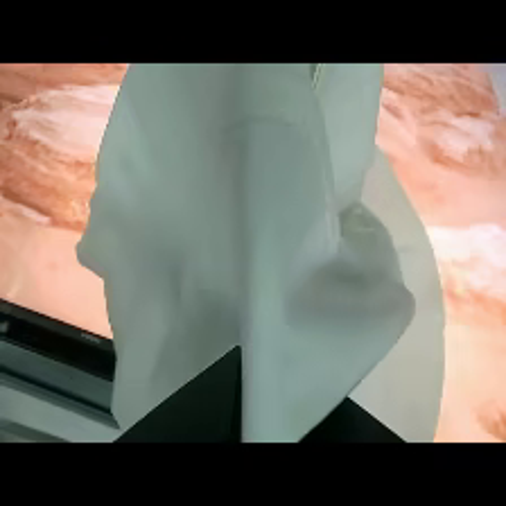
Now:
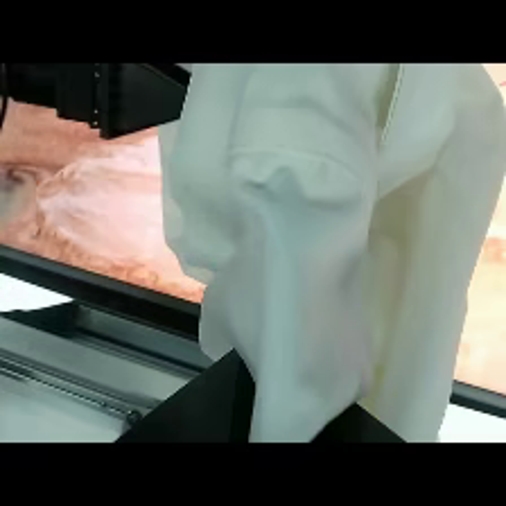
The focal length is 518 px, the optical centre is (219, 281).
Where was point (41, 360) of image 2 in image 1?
out of view
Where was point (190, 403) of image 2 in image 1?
on the gripper
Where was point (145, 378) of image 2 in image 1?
[19, 400]
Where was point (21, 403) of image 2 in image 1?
out of view
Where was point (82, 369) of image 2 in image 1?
out of view
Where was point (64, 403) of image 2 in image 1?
out of view
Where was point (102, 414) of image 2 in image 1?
out of view
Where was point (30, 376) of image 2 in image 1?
out of view
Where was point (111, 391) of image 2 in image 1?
out of view
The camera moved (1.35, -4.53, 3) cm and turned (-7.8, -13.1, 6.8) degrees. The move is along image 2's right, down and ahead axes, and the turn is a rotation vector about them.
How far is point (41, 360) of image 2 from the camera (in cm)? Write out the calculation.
Same point in image 1: out of view, so can't triangulate
Depth ~ 64.3 cm
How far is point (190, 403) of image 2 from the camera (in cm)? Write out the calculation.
Same point in image 1: it moves with the camera, so can't triangulate
Depth ~ 12.4 cm
